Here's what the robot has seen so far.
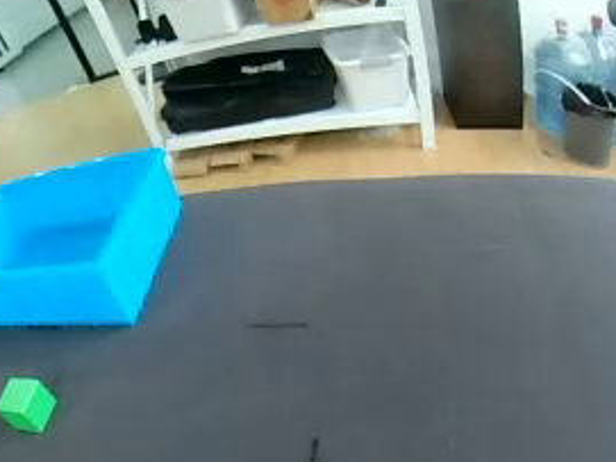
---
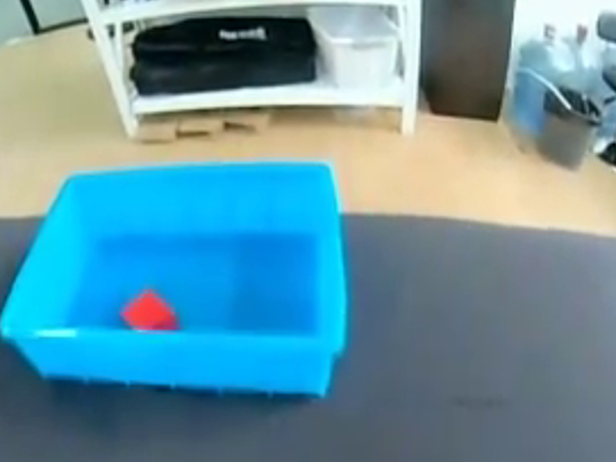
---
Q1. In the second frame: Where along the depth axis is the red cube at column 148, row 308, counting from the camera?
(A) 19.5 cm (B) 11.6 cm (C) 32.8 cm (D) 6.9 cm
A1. C

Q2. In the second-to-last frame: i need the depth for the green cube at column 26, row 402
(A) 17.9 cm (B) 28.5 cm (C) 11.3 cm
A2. B

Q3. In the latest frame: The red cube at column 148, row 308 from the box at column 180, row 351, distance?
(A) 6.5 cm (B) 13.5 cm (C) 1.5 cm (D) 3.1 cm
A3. A

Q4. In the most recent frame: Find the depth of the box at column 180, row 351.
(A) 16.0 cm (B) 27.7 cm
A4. B

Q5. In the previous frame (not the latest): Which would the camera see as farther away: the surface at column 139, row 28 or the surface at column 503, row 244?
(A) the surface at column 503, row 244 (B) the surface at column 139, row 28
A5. B

